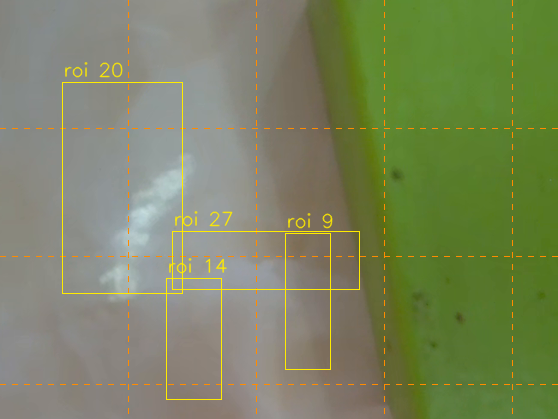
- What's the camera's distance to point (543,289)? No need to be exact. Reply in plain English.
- Looking through the camera, point (543,289) is about 0.06 m away.
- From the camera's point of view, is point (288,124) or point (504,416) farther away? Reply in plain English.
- Of the two, point (504,416) and point (288,124), the farther is point (288,124).
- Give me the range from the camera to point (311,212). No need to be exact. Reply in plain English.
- The camera depth at point (311,212) is 0.09 m.
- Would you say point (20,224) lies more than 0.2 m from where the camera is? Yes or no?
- no
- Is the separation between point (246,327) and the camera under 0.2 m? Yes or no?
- yes
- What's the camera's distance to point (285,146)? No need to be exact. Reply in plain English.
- In this image, the depth of point (285,146) is roughly 0.09 m.
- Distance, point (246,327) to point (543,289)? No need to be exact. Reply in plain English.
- The distance of point (246,327) from point (543,289) is about 0.05 m.
